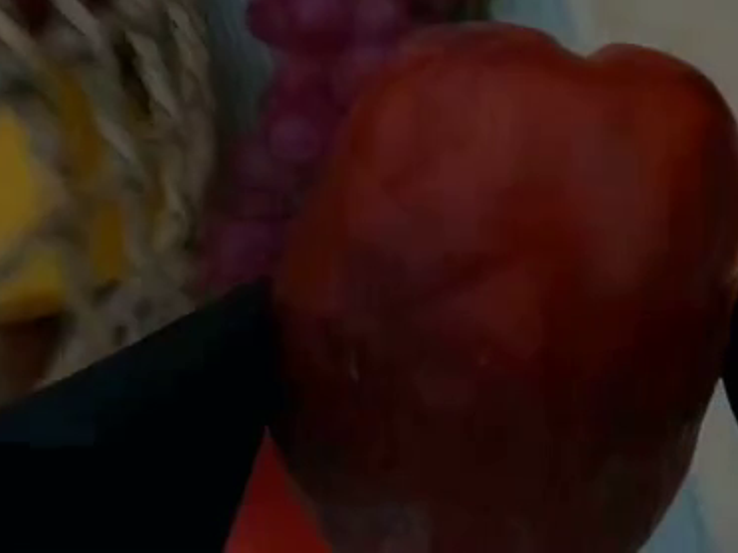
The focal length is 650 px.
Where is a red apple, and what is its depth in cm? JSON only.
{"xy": [504, 275], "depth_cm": 7.8}
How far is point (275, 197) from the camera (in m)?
0.181
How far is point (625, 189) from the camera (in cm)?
7.8
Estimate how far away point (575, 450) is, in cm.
8.2
